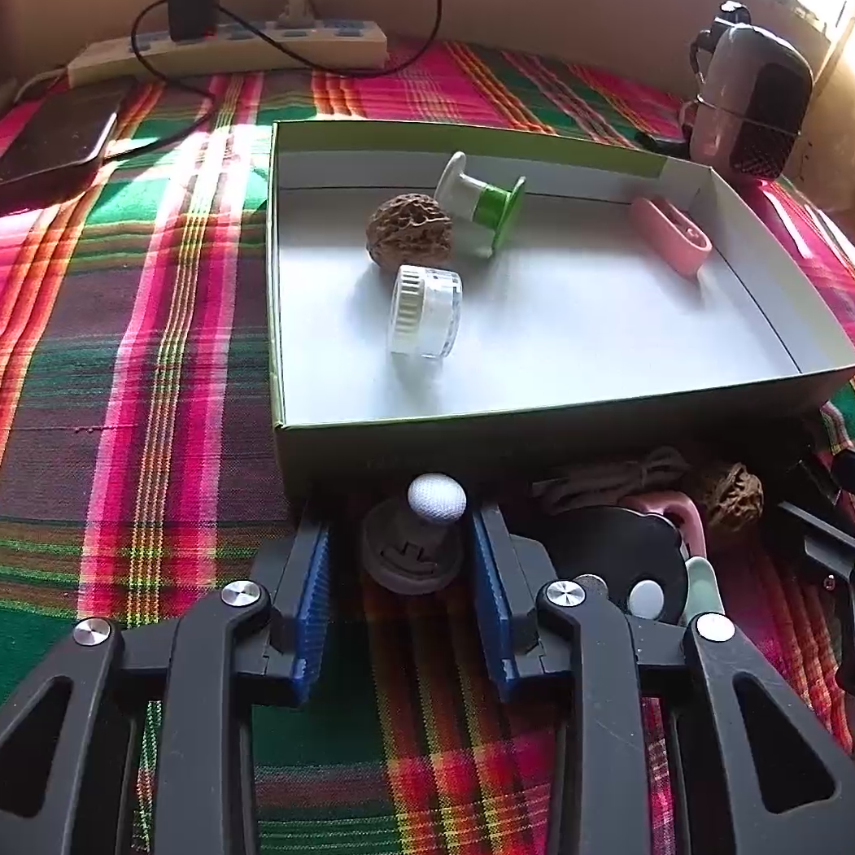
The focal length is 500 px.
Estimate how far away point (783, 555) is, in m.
0.131
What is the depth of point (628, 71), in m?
0.470
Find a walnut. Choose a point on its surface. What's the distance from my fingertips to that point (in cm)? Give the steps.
Where the fingertips would meet: at (399, 500), depth: about 13.1 cm
Walnut: at (411, 230), depth: about 16.4 cm
Forward = object depth - fingertip depth = 16.4 - 13.1 = 3.3 cm
Right of the fingertips: about 0.4 cm
Down from the fingertips: about -8.2 cm
Total distance = sqrt(forward^2 + right^2 + down^2) = sqrt(3.3^2 + 0.4^2 + (-8.2)^2) = 8.8 cm
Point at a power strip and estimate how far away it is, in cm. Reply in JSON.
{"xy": [334, 43], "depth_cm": 31.5}
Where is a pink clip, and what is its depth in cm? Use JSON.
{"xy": [682, 245], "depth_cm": 20.9}
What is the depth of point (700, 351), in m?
0.186
